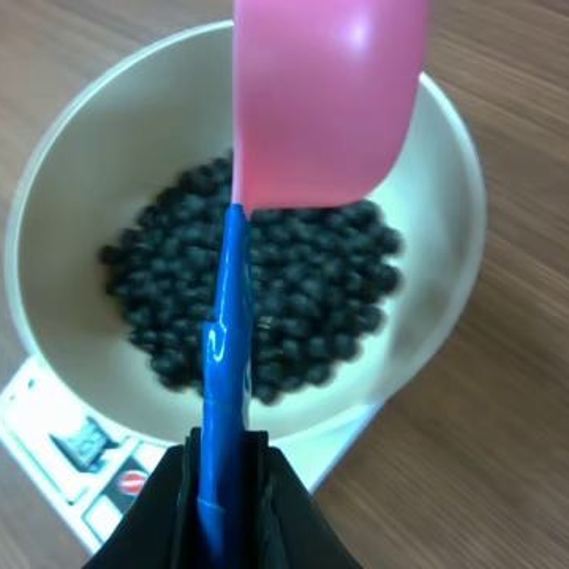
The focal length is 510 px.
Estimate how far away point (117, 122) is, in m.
0.226
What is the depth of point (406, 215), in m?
0.213
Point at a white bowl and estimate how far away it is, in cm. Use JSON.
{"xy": [143, 127], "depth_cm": 23.4}
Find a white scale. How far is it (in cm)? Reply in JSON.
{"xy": [86, 460], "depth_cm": 25.0}
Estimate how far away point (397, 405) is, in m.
0.239
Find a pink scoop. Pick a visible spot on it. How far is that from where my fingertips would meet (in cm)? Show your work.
Where the fingertips would meet: at (225, 471), depth ≈ 9.5 cm
Pink scoop: at (329, 52), depth ≈ 10.2 cm
Ahead = object depth − fingertip depth = 10.2 − 9.5 = 0.7 cm
Right of the fingertips ≈ 2.1 cm
Down from the fingertips ≈ -8.1 cm
Total distance = √(ahead² + right² + down²) = √(0.7² + 2.1² + (-8.1)²) = 8.4 cm
